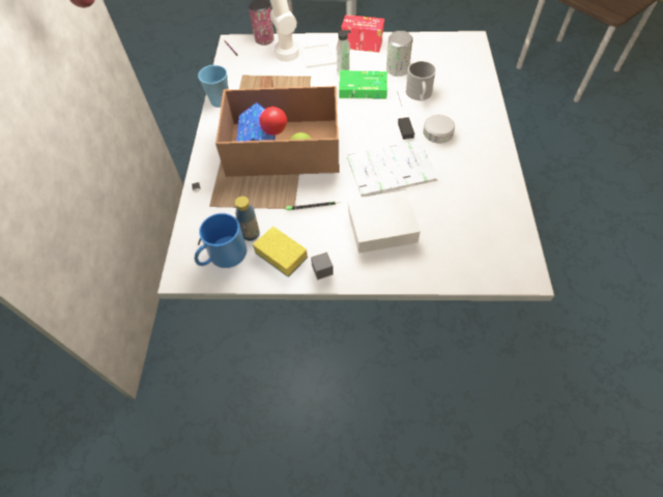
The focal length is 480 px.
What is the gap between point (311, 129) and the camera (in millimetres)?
1348

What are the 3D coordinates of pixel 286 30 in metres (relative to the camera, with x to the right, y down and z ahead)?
(-0.135, -0.652, 1.439)

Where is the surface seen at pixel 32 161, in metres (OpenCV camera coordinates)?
(-0.743, -0.218, 1.196)

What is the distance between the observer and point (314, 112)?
1339mm

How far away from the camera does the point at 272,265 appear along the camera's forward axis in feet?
3.638

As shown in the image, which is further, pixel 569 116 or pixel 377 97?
pixel 569 116

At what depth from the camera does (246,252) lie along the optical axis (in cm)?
113.0

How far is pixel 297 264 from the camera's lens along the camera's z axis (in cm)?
109.7

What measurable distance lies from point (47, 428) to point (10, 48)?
1297 mm

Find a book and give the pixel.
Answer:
(392, 168)

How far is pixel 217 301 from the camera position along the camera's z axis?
6.517 feet

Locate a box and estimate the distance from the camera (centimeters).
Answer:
(363, 84), 140.4 centimeters

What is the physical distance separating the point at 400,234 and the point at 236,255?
1.229 ft

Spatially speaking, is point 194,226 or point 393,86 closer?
point 194,226

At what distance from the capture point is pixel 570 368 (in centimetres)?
179.4

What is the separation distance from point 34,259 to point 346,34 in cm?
102.6

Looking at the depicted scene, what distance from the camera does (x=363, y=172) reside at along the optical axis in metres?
1.249

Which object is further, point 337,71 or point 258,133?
point 337,71

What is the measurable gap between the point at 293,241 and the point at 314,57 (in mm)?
730
